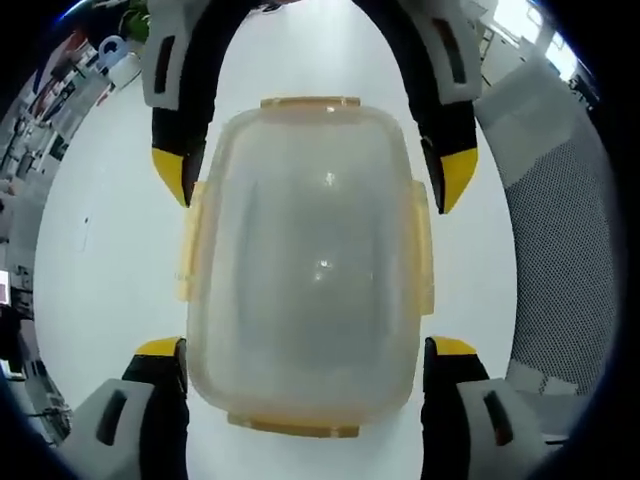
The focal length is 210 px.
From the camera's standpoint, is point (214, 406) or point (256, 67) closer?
point (214, 406)

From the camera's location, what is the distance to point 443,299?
0.472 ft

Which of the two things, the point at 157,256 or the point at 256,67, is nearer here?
the point at 157,256

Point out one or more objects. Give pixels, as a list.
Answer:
- white table [100,250]

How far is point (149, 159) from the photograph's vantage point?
0.20 metres

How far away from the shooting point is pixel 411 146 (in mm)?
178

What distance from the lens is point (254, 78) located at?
0.22m

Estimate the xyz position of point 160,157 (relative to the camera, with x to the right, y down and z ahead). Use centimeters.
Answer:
(-8.1, -4.4, 8.2)

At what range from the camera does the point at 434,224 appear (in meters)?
0.16

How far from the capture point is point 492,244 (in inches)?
5.93

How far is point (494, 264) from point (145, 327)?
34.8 cm

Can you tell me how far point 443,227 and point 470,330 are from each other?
0.310ft

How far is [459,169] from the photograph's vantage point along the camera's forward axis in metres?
0.08

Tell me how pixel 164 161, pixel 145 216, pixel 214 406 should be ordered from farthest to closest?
pixel 145 216, pixel 214 406, pixel 164 161

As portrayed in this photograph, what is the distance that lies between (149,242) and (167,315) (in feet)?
0.26

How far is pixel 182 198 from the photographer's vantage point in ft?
0.35

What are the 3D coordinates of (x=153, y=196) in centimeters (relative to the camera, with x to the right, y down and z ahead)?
(-18.4, -5.2, 18.5)

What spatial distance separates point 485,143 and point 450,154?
8.03 inches
